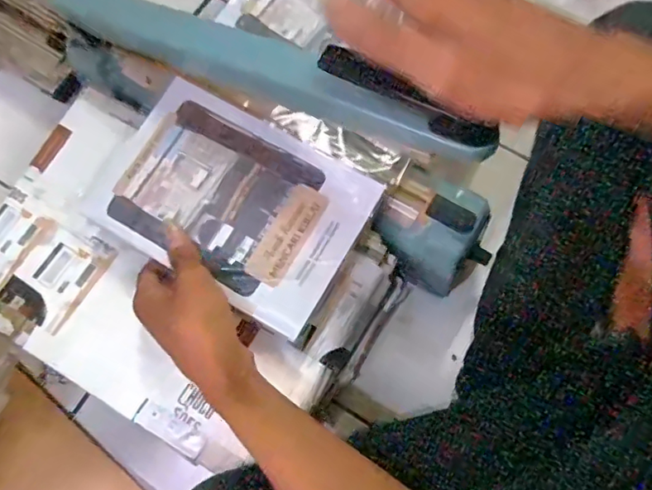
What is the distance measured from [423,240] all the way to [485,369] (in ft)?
0.387

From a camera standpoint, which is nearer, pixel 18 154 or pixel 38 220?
pixel 38 220

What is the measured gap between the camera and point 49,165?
1.568 feet

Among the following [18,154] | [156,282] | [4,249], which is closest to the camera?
[156,282]

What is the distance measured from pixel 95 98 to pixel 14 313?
202mm

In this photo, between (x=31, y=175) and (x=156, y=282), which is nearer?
(x=156, y=282)

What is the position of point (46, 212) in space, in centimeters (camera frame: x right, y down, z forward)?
(-23.8, -2.8, 46.3)

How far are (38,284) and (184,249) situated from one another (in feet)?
0.453

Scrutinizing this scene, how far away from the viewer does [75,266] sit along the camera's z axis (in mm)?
452

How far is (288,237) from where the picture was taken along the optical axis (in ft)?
1.375

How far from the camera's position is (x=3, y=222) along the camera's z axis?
0.464 meters

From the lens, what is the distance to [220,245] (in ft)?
1.366

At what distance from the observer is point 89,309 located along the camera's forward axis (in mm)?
444

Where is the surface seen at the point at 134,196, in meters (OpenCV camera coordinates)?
(-0.151, -0.038, 0.430)

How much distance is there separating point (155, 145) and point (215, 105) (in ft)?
0.192

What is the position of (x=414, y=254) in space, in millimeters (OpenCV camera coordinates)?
(74, 8, 454)

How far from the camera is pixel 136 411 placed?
0.417 m

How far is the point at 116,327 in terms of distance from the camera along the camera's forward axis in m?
0.438

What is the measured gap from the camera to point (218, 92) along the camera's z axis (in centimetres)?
44.8

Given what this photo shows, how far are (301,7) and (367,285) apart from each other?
0.247m

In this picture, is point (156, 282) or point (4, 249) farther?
point (4, 249)

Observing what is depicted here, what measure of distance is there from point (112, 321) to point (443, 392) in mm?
298

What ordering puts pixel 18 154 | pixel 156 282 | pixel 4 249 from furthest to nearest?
pixel 18 154, pixel 4 249, pixel 156 282
